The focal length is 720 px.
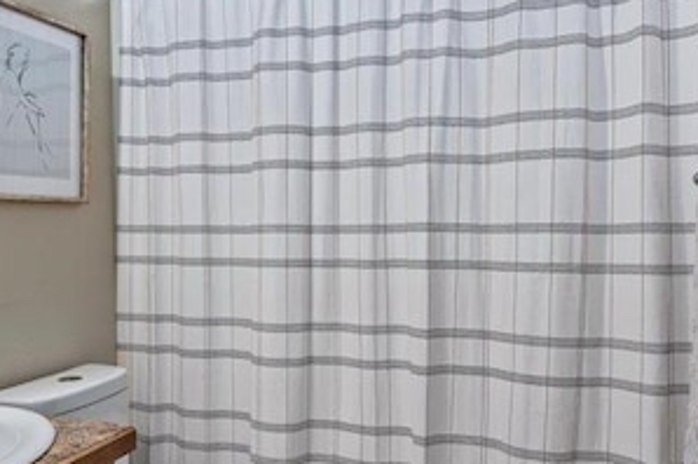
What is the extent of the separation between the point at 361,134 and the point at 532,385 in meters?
0.73

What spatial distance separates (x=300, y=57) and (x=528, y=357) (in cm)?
94

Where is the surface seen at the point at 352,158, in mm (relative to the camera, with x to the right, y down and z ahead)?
(-1, -186, 1870)

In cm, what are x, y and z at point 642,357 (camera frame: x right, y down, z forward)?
(62, 28, 167)

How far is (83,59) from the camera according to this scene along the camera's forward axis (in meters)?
1.90

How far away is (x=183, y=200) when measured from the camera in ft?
6.51

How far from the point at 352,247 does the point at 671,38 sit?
830 millimetres

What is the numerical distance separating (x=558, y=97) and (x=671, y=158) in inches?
10.6

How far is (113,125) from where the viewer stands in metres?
2.06

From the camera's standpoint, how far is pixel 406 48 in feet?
6.02

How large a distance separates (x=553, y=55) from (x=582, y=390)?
0.77 metres

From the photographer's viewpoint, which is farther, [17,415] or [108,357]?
[108,357]

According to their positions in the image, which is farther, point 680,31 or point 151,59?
point 151,59

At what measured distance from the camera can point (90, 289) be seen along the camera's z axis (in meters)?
1.92

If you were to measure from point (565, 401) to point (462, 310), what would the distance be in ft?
1.00

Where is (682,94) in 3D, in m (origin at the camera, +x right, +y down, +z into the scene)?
(0.69, -0.29, 1.68)

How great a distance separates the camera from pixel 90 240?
194 centimetres

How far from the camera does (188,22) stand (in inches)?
78.8

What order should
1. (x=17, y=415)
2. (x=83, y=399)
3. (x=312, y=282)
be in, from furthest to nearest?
1. (x=312, y=282)
2. (x=83, y=399)
3. (x=17, y=415)

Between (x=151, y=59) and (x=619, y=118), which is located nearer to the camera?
(x=619, y=118)

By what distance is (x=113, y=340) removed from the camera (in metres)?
2.02

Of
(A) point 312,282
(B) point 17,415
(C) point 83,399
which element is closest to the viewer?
(B) point 17,415

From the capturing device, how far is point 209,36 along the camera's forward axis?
1.99 meters
